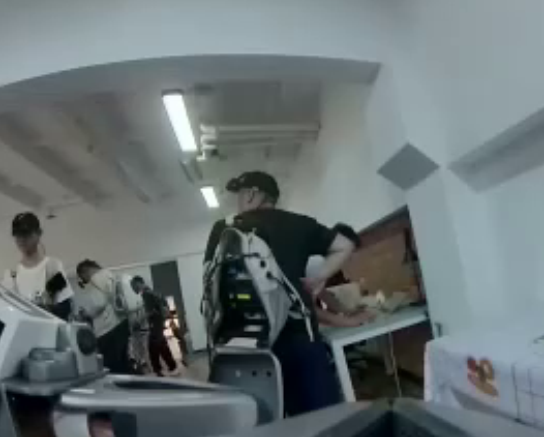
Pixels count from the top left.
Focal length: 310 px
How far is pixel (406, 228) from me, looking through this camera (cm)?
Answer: 207.4 centimeters
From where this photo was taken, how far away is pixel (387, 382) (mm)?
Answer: 2455 millimeters
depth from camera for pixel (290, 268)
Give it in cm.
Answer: 138.1 centimeters
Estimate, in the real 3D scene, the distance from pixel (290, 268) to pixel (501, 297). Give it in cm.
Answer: 103.3 centimeters
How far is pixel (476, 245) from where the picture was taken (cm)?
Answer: 125.2 centimeters
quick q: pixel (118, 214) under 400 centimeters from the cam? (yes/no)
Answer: no
